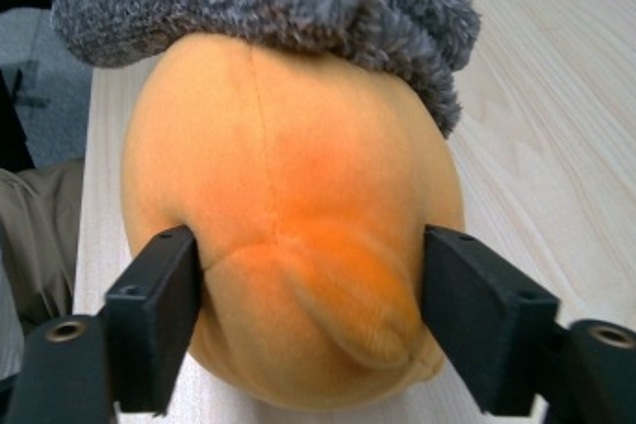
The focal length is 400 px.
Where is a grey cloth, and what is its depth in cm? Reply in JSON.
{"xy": [405, 37], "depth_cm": 11.5}
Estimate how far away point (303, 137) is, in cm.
8.3
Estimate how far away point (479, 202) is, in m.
0.21
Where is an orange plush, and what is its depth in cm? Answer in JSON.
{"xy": [288, 158], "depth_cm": 8.2}
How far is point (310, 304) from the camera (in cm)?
8.0
